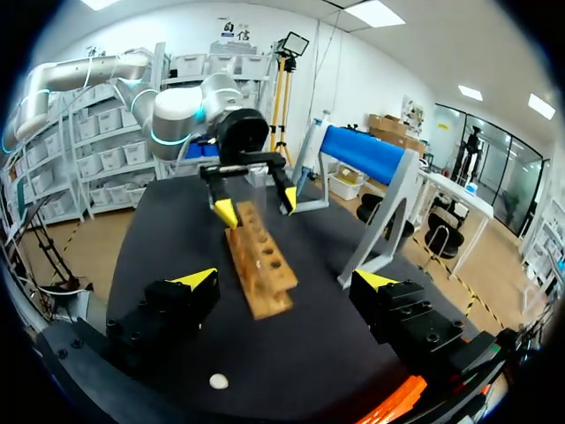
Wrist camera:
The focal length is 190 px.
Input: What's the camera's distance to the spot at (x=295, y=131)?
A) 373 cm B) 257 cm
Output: B
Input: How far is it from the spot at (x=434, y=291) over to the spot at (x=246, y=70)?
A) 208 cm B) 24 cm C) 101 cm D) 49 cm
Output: A
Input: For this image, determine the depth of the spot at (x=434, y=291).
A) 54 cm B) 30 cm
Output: B
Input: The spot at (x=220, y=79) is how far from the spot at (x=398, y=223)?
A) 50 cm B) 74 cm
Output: A
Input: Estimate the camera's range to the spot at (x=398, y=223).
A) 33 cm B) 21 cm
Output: A
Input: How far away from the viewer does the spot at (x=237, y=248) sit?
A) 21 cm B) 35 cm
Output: B
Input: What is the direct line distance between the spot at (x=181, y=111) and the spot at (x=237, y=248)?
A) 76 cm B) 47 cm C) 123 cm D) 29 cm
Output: D
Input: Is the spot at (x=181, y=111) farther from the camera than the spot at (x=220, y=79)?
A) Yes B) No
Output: B
